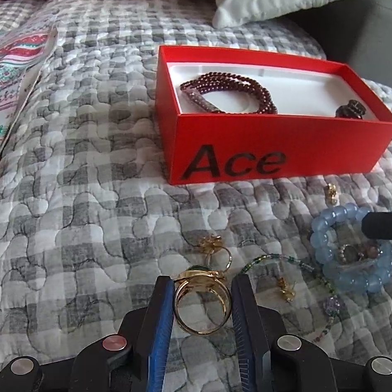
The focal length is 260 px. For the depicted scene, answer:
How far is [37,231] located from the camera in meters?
0.166

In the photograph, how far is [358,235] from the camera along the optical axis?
0.197 m

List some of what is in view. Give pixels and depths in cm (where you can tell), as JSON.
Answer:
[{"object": "thin green bead chain", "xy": [288, 265]}, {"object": "gold ring", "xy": [200, 303]}, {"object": "grey checked quilt", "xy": [81, 153], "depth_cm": 20.9}, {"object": "dark red bead bracelet", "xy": [226, 92]}, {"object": "open red box", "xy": [271, 145], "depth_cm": 19.3}]

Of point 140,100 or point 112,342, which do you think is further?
point 140,100

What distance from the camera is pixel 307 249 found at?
0.185m

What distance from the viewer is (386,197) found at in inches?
8.97

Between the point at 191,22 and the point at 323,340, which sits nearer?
the point at 323,340

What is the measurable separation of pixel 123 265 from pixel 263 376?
10.8cm

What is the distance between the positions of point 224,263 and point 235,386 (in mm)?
69

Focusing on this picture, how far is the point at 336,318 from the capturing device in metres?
0.154

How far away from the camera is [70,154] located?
20.7 cm

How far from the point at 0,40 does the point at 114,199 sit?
445 millimetres

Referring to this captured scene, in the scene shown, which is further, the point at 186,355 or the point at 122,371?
the point at 186,355

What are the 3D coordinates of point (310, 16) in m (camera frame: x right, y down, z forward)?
(0.215, -0.345, 0.486)

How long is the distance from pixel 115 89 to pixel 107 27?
0.208 m

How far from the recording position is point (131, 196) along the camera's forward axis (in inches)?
7.55

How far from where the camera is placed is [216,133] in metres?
0.175

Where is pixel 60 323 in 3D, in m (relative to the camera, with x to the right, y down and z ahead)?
(-0.068, 0.063, 0.133)
